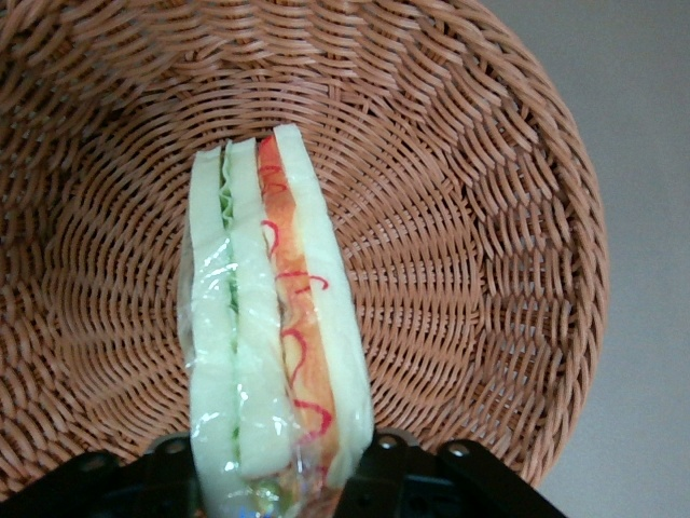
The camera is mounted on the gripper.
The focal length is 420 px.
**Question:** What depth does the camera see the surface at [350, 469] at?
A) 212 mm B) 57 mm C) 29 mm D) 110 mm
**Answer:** D

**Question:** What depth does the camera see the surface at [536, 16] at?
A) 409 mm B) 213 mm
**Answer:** B

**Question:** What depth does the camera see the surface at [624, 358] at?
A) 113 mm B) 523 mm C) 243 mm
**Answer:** C

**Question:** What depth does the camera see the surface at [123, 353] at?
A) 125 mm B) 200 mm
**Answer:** B

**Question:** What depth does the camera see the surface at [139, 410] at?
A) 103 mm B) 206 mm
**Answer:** B

